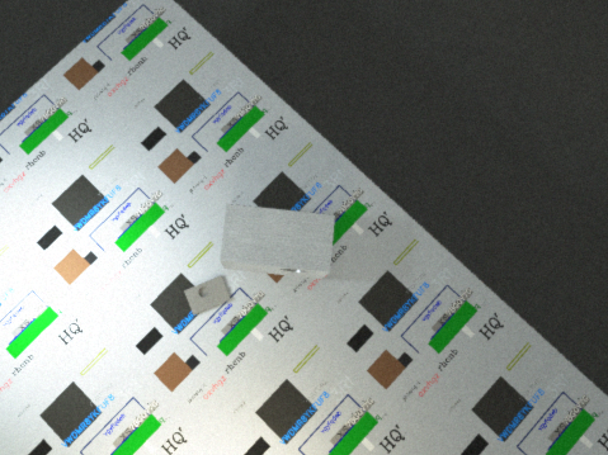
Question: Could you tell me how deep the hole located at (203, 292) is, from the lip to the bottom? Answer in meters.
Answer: 0.007

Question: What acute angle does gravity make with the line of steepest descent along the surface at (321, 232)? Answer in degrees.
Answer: 90

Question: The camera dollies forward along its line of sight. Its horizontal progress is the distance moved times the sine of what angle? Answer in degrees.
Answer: 10

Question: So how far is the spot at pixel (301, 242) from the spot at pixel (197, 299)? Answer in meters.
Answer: 0.201

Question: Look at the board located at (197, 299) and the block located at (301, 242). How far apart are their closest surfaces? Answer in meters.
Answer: 0.011

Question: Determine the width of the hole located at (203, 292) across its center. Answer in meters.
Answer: 0.016

